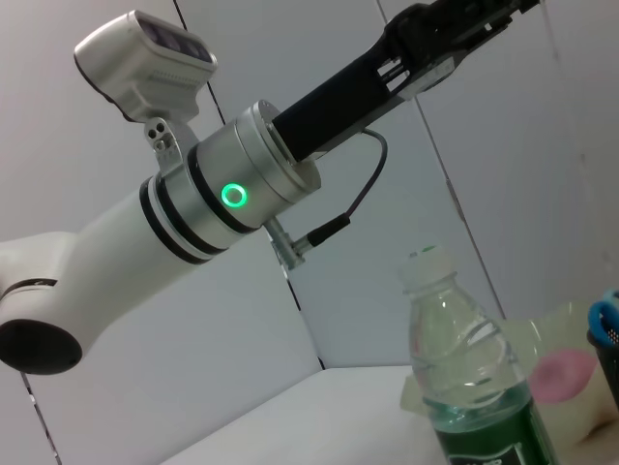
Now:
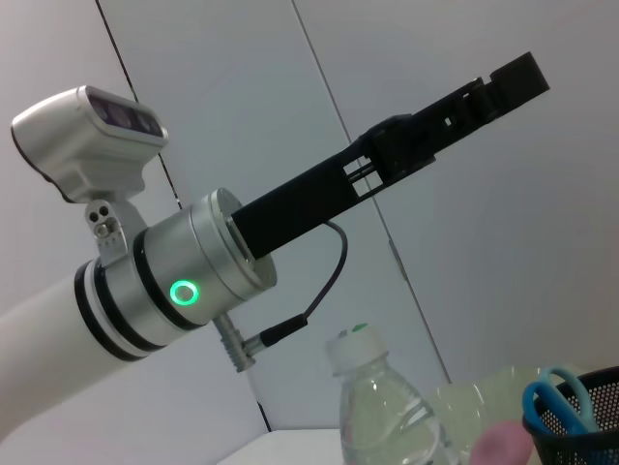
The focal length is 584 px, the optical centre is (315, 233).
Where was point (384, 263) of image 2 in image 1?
[441, 204]
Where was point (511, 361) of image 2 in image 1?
[569, 297]
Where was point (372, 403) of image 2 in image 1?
[441, 318]
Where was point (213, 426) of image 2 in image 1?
[270, 362]
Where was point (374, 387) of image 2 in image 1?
[443, 304]
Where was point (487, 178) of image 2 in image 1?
[552, 114]
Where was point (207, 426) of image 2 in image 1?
[265, 362]
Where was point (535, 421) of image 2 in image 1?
[601, 336]
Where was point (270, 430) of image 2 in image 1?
[325, 368]
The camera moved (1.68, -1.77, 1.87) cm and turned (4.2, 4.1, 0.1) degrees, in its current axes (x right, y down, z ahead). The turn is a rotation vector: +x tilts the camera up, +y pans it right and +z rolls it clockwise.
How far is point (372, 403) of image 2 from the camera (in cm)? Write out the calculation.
Match in image 1: (441, 318)
Lens distortion: small
With the camera's turn undone = (441, 318) rotated by (-4.2, -4.1, -0.1) degrees = (399, 361)
Disparity in y = 361 − 403 = -42 px
Pixels from centre = 361 − 233 = 128 px
Depth = (focal length × move down − pixels from centre × move ahead) / disparity = (584 × (-1.77) − 128 × 1.87) / (-42) = (-1033.68 − 239.36) / (-42) = -1273.04 / (-42) = 30.3 cm
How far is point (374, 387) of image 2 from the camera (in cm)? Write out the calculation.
Match in image 1: (443, 304)
Lens distortion: small
With the camera's turn undone = (443, 304) rotated by (-4.2, -4.1, -0.1) degrees = (401, 347)
Disparity in y = 347 − 387 = -40 px
Pixels from centre = 347 − 233 = 114 px
Depth = (focal length × move down − pixels from centre × move ahead) / disparity = (584 × (-1.77) − 114 × 1.87) / (-40) = (-1033.68 − 213.18) / (-40) = -1246.86 / (-40) = 31.2 cm
